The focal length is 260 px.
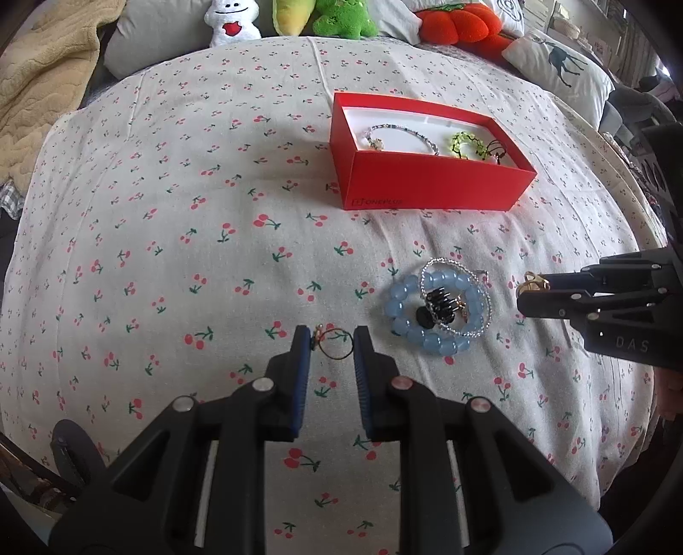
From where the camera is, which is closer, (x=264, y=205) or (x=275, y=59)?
(x=264, y=205)

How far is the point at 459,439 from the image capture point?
6.1 centimetres

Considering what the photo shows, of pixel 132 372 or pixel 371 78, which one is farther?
pixel 371 78

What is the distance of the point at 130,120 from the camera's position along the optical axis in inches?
10.31

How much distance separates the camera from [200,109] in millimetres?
259

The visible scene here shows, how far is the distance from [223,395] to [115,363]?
8.5 cm

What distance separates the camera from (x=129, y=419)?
10.8cm

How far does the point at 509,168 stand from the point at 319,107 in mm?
213

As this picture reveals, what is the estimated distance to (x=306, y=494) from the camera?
98 mm

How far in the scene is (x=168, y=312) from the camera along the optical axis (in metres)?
0.143

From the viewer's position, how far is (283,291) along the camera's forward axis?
0.157 metres

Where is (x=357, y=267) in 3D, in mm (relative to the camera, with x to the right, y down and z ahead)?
(18, -1, 169)

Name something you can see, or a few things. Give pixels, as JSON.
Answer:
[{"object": "thin wire ring", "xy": [337, 344]}]

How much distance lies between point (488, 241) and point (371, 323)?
12.8 centimetres

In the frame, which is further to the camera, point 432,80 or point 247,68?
point 432,80

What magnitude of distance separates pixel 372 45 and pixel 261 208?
0.403 m

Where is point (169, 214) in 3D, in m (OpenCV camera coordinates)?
(-0.128, -0.043, 0.179)

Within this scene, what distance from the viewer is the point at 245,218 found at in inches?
7.01
